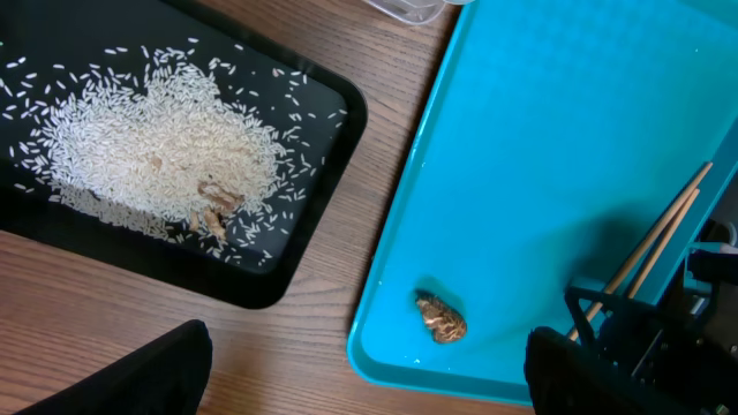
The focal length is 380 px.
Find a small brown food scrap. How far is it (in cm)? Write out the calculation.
Location: (444, 322)
Edges: (426, 292), (455, 340)
Apparent size = √((455 - 426)² + (340 - 292)²) = 56 px
True size ≈ 4.9 cm
Distance from the camera = focal length · true size / apparent size = 380 · 4.9 / 56 = 33.3 cm
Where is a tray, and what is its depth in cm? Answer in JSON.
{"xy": [582, 108], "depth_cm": 31.6}
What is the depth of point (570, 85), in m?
0.308
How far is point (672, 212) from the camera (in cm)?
35.7
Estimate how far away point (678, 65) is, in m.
0.316
